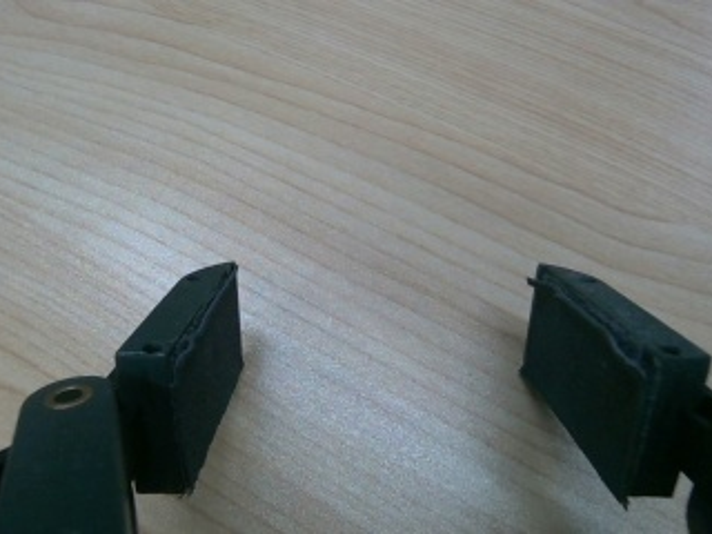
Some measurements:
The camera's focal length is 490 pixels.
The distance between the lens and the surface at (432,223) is 5 inches.
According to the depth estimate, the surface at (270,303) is 4 inches from the camera.
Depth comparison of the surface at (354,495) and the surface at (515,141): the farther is the surface at (515,141).
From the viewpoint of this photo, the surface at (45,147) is 5 inches away.
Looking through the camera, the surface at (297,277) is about 5 inches away.
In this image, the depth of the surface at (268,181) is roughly 5 inches.
